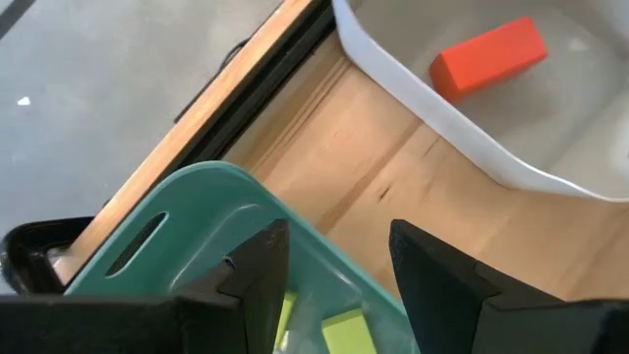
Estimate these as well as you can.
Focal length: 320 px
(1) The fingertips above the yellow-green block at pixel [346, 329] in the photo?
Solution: yes
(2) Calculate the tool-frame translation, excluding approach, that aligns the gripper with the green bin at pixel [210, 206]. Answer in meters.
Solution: left: 0.080 meters, down: 0.033 meters
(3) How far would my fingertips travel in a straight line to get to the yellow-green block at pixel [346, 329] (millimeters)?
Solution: 123 millimeters
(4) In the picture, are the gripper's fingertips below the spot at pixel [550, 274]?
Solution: no
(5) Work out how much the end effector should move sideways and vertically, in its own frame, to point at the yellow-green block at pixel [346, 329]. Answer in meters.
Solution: right: 0.009 meters, down: 0.106 meters
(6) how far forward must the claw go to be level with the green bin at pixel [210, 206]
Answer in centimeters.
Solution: 9.3 centimeters
